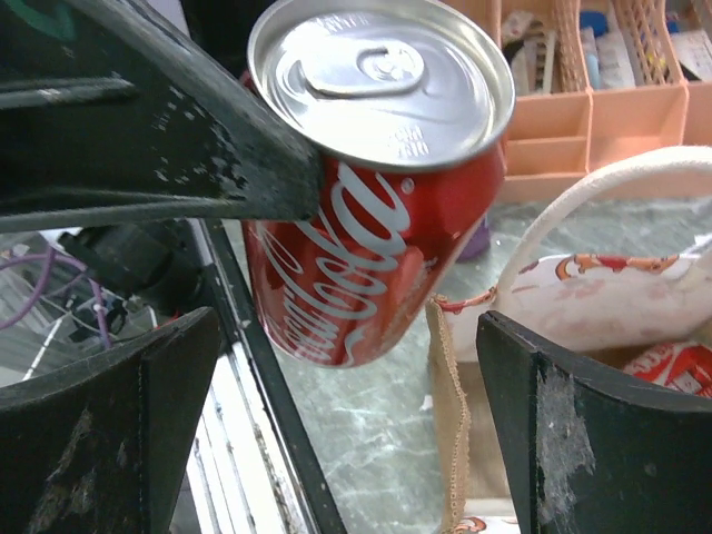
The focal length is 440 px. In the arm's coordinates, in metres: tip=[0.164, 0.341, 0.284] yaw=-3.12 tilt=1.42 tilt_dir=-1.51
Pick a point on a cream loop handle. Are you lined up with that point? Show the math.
Cream loop handle: at (673, 160)
Spot straight below the gripper: (355, 313)
Gap right in the picture ~ 0.126 m
Gap up in the picture ~ 0.063 m
Picture right, in the arm's axes = (cos(yaw), sin(yaw)) = (cos(-3.12), sin(-3.12)) = (-1.000, -0.022)
Picture up, in the arm's axes = (-sin(yaw), cos(yaw)) = (0.022, -1.000)
Move = gap right * picture right + gap up * picture up = 0.126 * (-1.000, -0.022) + 0.063 * (0.022, -1.000) = (-0.125, -0.066) m
Goal = tip + move = (0.164, 0.341) + (-0.125, -0.066) = (0.039, 0.275) m
Length of the move = sqrt((-0.125)**2 + (-0.066)**2) = 0.141 m
Lined up (within 0.02 m)? 0.141 >= 0.02, so no
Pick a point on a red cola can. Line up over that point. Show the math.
Red cola can: at (394, 83)
Spot straight below the gripper: (355, 313)
Gap right in the picture ~ 0.027 m
Gap up in the picture ~ 0.008 m
Picture right, in the arm's axes = (cos(yaw), sin(yaw)) = (cos(-3.12), sin(-3.12)) = (-1.000, -0.022)
Picture up, in the arm's axes = (-sin(yaw), cos(yaw)) = (0.022, -1.000)
Move = gap right * picture right + gap up * picture up = 0.027 * (-1.000, -0.022) + 0.008 * (0.022, -1.000) = (-0.027, -0.009) m
Goal = tip + move = (0.164, 0.341) + (-0.027, -0.009) = (0.137, 0.332) m
Length of the move = sqrt((-0.027)**2 + (-0.009)**2) = 0.028 m
Lined up already (within 0.02 m)? 0.028 >= 0.02, so no
